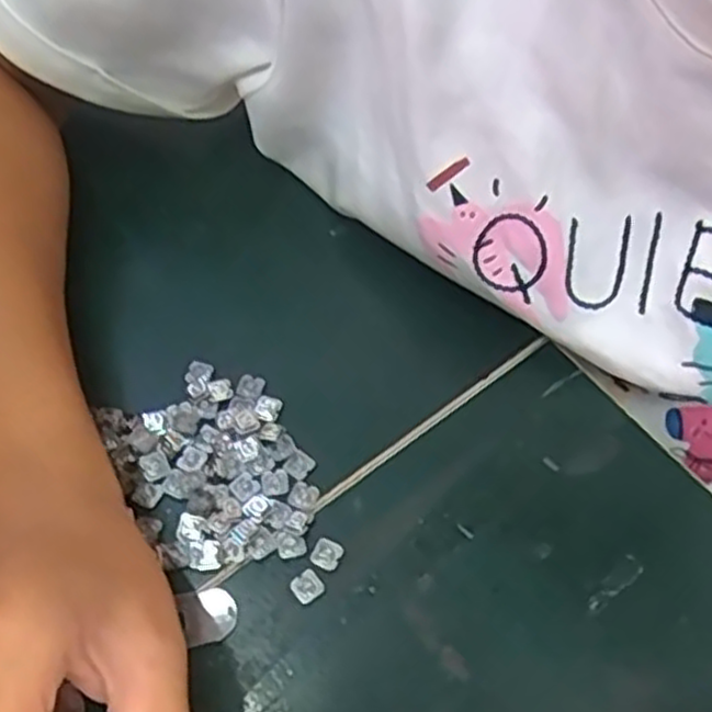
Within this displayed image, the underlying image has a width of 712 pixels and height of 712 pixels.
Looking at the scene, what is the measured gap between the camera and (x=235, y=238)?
377 millimetres

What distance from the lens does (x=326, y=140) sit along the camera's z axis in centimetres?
34.6

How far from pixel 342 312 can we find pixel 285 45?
0.114 metres

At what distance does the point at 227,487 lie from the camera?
0.999ft

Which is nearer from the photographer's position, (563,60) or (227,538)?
(563,60)

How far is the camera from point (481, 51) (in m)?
0.257

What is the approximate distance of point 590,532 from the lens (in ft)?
0.972

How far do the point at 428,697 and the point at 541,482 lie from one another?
9.0 cm

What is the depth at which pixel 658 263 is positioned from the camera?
0.949 feet

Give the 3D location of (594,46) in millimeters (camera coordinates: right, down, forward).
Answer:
(71, -92, 240)

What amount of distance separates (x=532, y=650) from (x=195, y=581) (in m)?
0.121

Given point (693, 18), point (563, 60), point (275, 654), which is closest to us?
point (693, 18)

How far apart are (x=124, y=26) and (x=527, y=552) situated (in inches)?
9.98

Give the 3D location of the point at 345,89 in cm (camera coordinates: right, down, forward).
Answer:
(-0.4, -10.3, 31.4)

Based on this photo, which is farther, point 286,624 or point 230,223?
point 230,223

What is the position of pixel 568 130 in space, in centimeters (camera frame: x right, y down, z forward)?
(7.0, -7.4, 26.5)

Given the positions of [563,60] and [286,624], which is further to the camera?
[286,624]

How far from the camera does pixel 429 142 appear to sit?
0.283 m

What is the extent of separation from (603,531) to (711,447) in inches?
4.12

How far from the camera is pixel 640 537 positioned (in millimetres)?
294

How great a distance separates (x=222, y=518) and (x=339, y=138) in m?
0.162

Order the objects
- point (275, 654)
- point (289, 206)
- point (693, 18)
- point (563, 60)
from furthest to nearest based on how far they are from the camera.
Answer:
point (289, 206), point (275, 654), point (563, 60), point (693, 18)

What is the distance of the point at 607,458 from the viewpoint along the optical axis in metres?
0.310
